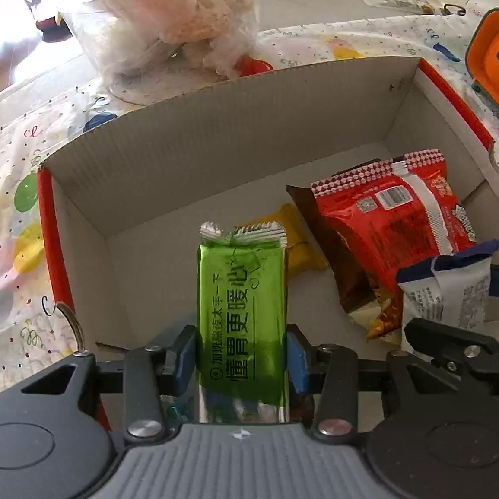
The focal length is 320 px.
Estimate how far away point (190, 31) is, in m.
0.24
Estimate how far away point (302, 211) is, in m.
0.24
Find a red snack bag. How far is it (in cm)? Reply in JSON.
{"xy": [396, 212], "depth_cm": 16.9}
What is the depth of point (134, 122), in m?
0.17
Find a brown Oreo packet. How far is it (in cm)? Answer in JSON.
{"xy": [355, 292], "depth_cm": 21.1}
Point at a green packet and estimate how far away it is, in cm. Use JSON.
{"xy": [243, 302], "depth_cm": 14.9}
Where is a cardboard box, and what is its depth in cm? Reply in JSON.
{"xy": [127, 194], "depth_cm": 21.8}
